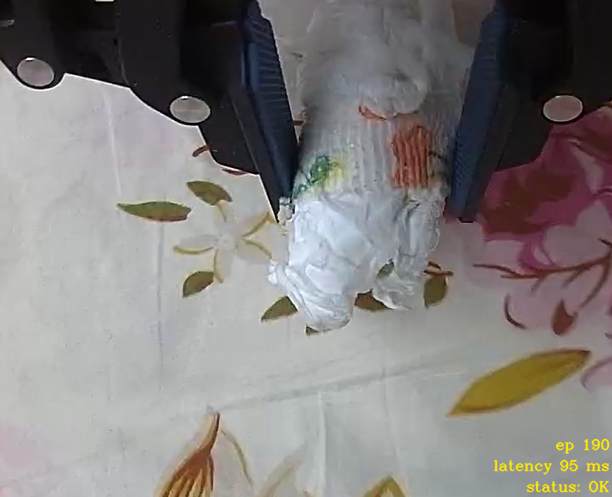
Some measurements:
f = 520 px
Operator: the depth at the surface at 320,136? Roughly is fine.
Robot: 11 centimetres
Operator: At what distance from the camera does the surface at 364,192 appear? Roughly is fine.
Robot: 10 centimetres
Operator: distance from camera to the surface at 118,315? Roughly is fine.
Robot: 14 centimetres
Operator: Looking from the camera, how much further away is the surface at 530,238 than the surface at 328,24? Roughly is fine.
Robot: 4 centimetres
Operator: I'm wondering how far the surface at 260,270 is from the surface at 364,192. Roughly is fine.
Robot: 5 centimetres
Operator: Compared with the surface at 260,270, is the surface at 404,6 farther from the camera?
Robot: no
